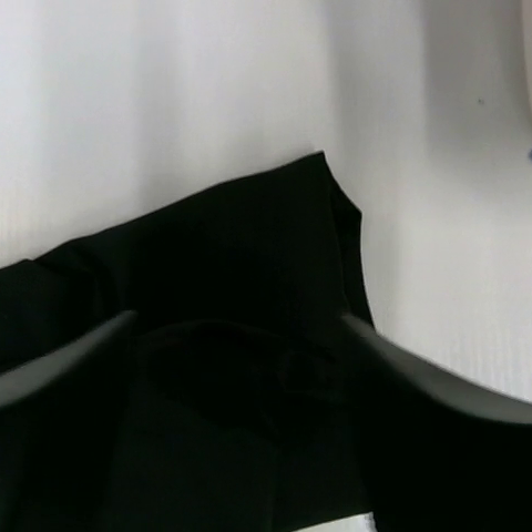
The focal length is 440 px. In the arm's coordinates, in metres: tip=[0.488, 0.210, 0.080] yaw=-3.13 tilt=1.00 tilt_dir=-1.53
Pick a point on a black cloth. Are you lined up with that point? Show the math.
Black cloth: at (205, 421)
Going straight down, the gripper lands at: (240, 314)
Gap right in the picture: about -0.016 m
Gap up in the picture: about -0.049 m
Picture right, in the arm's axes = (cos(yaw), sin(yaw)) = (cos(-3.13), sin(-3.13)) = (-1.000, -0.012)
Picture up, in the arm's axes = (-sin(yaw), cos(yaw)) = (0.012, -1.000)
Move = gap right * picture right + gap up * picture up = -0.016 * (-1.000, -0.012) + (-0.049) * (0.012, -1.000) = (0.015, 0.049) m
Goal = tip + move = (0.488, 0.210) + (0.015, 0.049) = (0.503, 0.259) m
Length of the move = sqrt(0.015^2 + 0.049^2) = 0.051 m
Lined up (within 0.02 m)? 0.051 >= 0.02, so no
